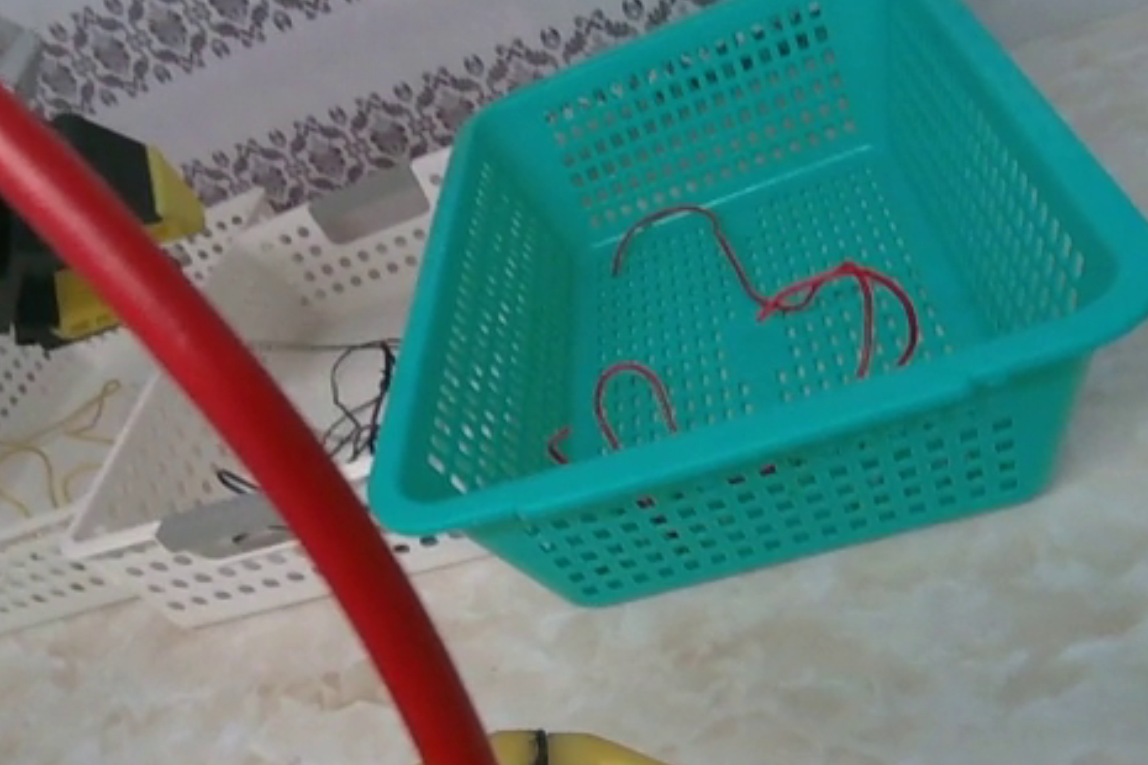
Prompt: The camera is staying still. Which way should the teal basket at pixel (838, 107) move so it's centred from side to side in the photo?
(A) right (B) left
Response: B

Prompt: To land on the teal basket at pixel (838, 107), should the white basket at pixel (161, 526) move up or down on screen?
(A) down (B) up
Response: B

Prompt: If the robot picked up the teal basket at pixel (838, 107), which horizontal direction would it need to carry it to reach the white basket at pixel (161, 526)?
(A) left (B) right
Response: A

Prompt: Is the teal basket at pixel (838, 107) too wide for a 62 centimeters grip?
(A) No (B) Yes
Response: A

